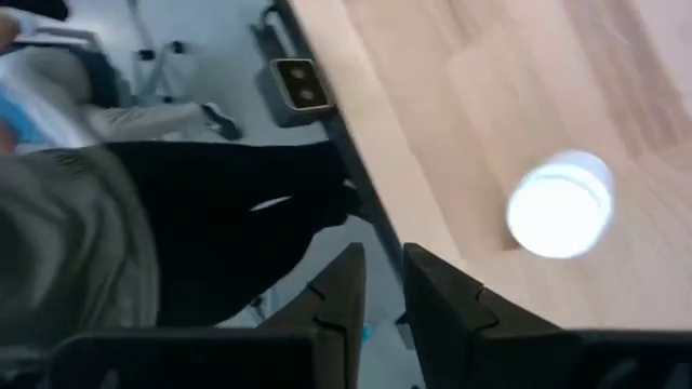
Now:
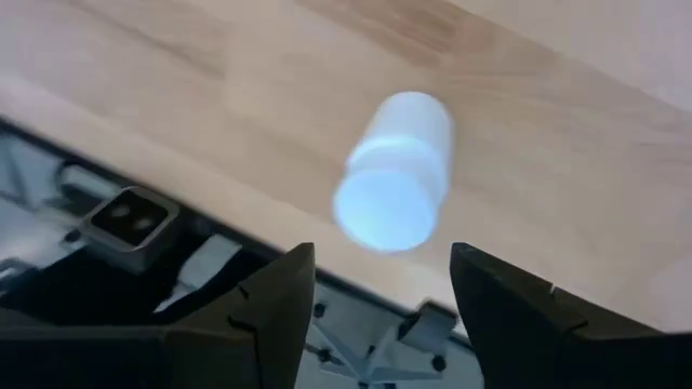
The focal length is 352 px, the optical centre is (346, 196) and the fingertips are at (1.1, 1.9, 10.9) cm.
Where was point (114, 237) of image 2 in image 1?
[285, 88]
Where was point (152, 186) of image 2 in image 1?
[324, 71]
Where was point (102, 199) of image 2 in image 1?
[286, 54]
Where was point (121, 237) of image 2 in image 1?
[289, 92]
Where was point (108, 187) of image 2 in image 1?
[292, 48]
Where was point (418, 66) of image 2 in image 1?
[622, 146]
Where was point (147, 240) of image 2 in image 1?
[304, 109]
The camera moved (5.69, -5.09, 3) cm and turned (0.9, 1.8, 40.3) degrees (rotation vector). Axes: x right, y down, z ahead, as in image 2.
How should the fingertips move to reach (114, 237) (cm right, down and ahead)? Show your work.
In image 1: (285, 88)
Lens distortion: small
Without the rotation = (285, 88) rotated by (-0.9, -1.8, -40.3) degrees = (221, 162)
Parallax in x = 221 - 114 = 107 px
Pixels from centre = 221 - 346 = -125 px
Depth = (focal length × move right - pixels from centre × move ahead) / parallax = (352 × 5.69 - (-125) × 3) / 107 = (2002.88 - (-375)) / 107 = 2377.88 / 107 = 22.2 cm
Right of the camera ≈ -14.9 cm
Down from the camera ≈ 2.6 cm
From the fingertips = (right, down, depth) - fingertips = (-14.9, 2.6, 22.2) - (1.1, 1.9, 10.9) = (-16.0, 0.7, 11.3) cm
Between the fingers? no
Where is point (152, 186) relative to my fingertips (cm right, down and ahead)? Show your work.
In image 1: (324, 71)
Lens distortion: small
Without the rotation = (324, 71) rotated by (-0.9, -1.8, -40.3) degrees = (240, 124)
Parallax in x = 240 - 152 = 88 px
Pixels from centre = 240 - 346 = -106 px
Depth = (focal length × move right - pixels from centre × move ahead) / parallax = (352 × 5.69 - (-106) × 3) / 88 = (2002.88 - (-318)) / 88 = 2320.88 / 88 = 26.4 cm
Right of the camera ≈ -14.7 cm
Down from the camera ≈ -0.7 cm
From the fingertips = (right, down, depth) - fingertips = (-14.7, -0.7, 26.4) - (1.1, 1.9, 10.9) = (-15.8, -2.6, 15.5) cm
Between the fingers? no
